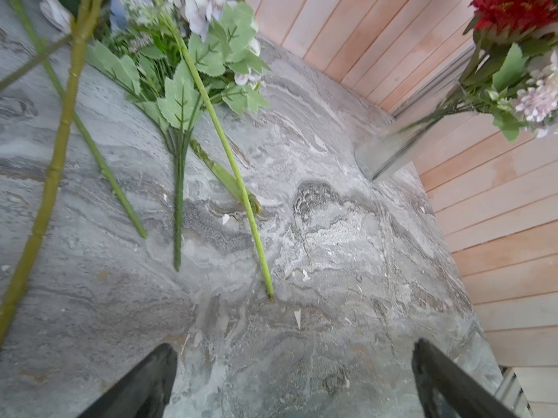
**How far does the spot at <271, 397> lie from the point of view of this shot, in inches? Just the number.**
8.6

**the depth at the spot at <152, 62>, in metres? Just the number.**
0.257

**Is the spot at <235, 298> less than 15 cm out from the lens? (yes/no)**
no

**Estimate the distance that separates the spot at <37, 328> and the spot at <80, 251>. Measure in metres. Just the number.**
0.050

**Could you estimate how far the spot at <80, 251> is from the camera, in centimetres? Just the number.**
18.8

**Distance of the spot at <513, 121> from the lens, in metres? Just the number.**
0.284

